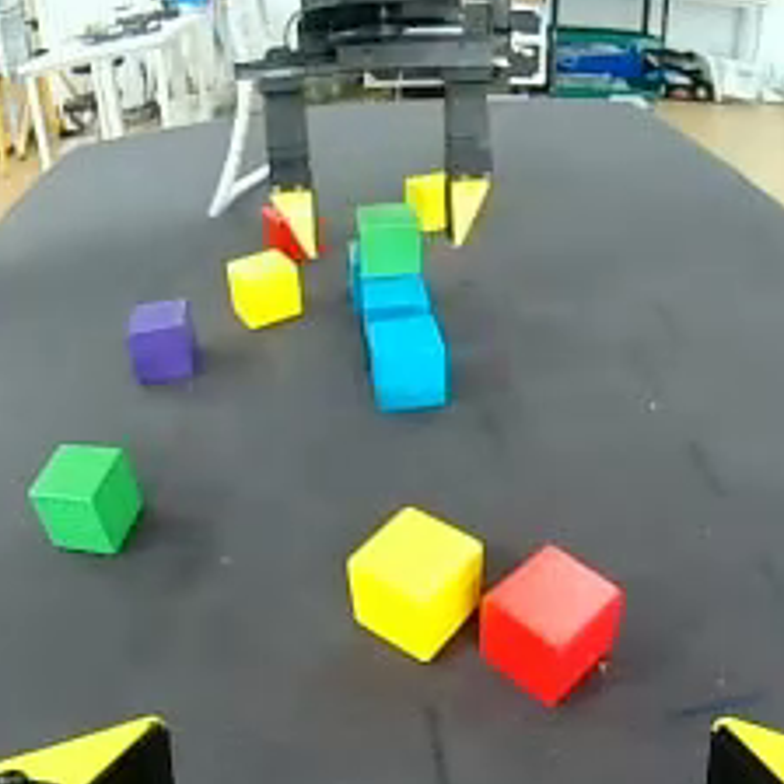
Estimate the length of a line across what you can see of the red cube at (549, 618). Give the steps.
True span ≈ 4.0 cm
Endpoints: (508, 677), (585, 568)
Apparent span = √((585 - 508)² + (677 - 568)²) = 133 px
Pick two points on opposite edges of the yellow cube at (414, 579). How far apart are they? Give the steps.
True span ≈ 4.2 cm
Endpoints: (381, 639), (446, 523)
Apparent span = √((446 - 381)² + (639 - 523)²) = 133 px
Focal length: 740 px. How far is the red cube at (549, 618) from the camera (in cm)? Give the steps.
Distance from the camera = focal length × true span / apparent span = 740 × 4.0 / 133 = 22.3 cm
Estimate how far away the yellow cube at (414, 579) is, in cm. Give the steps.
Distance from the camera = focal length × true span / apparent span = 740 × 4.2 / 133 = 23.4 cm
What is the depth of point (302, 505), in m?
0.282
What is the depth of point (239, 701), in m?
0.214
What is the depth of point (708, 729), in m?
0.207
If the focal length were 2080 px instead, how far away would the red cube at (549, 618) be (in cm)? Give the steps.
Distance from the camera = focal length × true span / apparent span = 2080 × 4.0 / 133 = 62.6 cm
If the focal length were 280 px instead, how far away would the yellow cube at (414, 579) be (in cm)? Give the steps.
Distance from the camera = focal length × true span / apparent span = 280 × 4.2 / 133 = 8.8 cm
